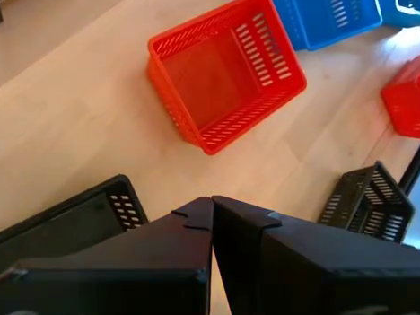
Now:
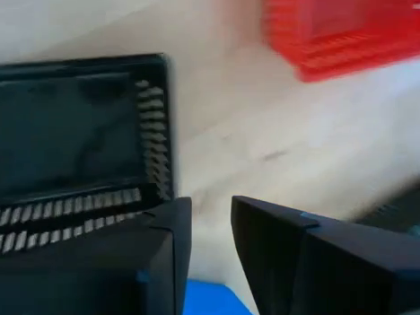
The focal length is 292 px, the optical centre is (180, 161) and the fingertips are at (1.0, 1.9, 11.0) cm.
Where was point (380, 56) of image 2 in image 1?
[255, 118]
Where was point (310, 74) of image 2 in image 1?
[213, 148]
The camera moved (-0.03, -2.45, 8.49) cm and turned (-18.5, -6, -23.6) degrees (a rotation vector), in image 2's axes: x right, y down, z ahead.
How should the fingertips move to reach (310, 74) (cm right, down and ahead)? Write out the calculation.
In image 1: (213, 148)
Lens distortion: small
Without the rotation = (213, 148) rotated by (18.5, 6, 23.6) degrees = (270, 73)
Shift in x = 270 - 310 = -40 px
Pixels from centre = 270 - 180 = 90 px
Depth = (focal length · move right - pixels from centre · move ahead) / shift = (292 · (-0.03) - 90 · 8.49) / (-40) = (-8.76 - 764.1) / (-40) = -772.86 / (-40) = 19.3 cm
Right of the camera = (x - centre x) · depth / focal length = (310 - 180) · 19.3 / 292 = 8.6 cm
Down from the camera = (y - centre y) · depth / focal length = (74 - 161) · 19.3 / 292 = -5.8 cm
From the fingertips = (right, down, depth) - fingertips = (8.6, -5.8, 19.3) - (1.0, 1.9, 11.0) = (7.6, -7.7, 8.3) cm
Would the fingertips close on that exact spot? no
